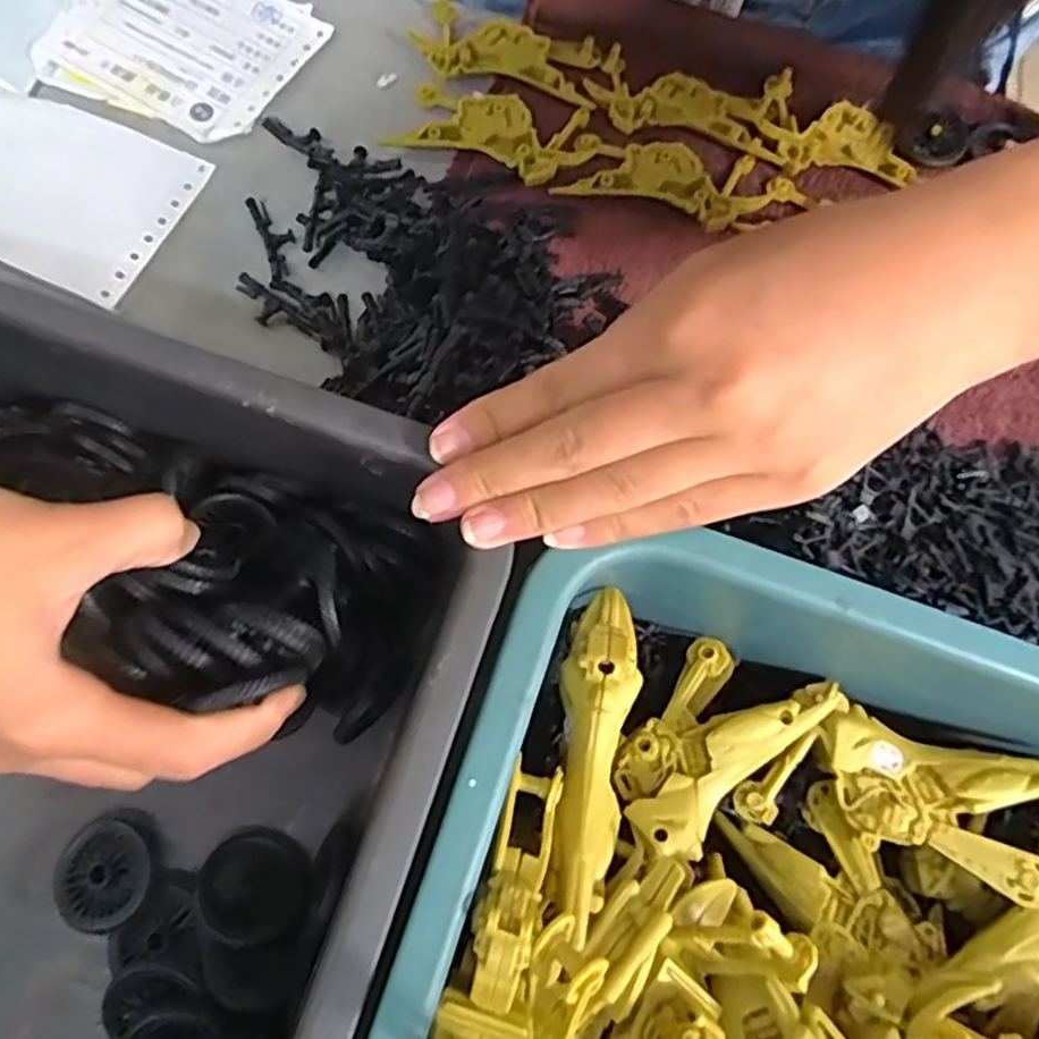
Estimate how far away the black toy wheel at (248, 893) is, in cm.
27.5
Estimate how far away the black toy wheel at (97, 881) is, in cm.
27.8
